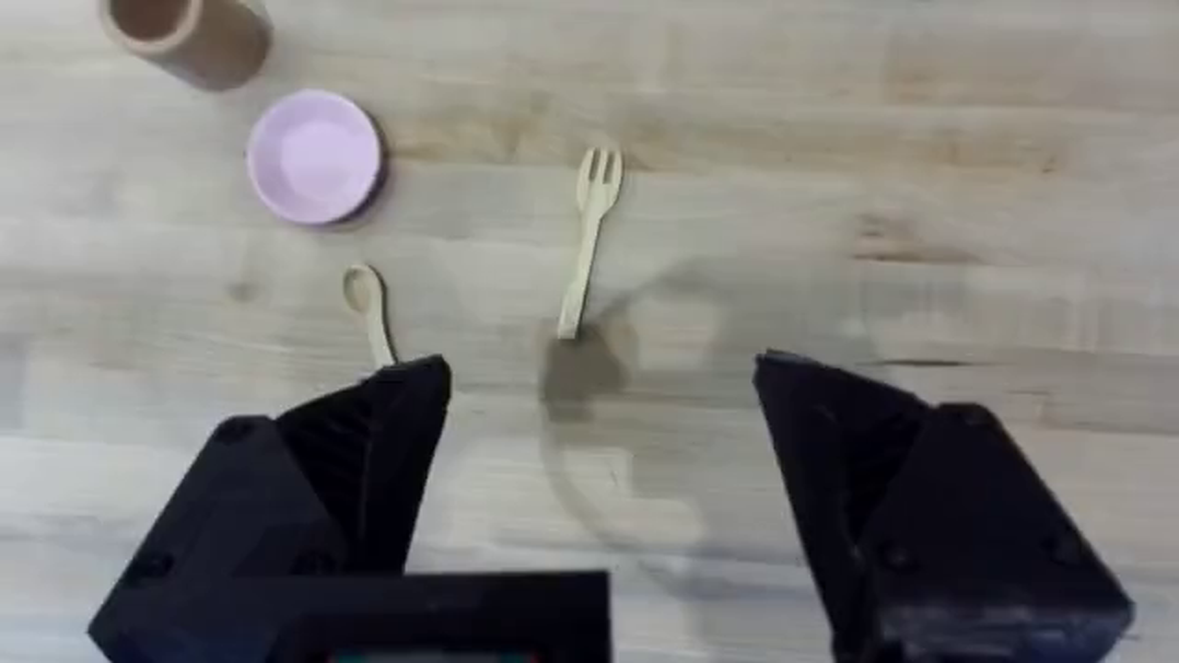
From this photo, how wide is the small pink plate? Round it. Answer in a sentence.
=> The small pink plate has a width of 8cm.
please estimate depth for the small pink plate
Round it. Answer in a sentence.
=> Measured from the camera, the small pink plate is 40cm away.
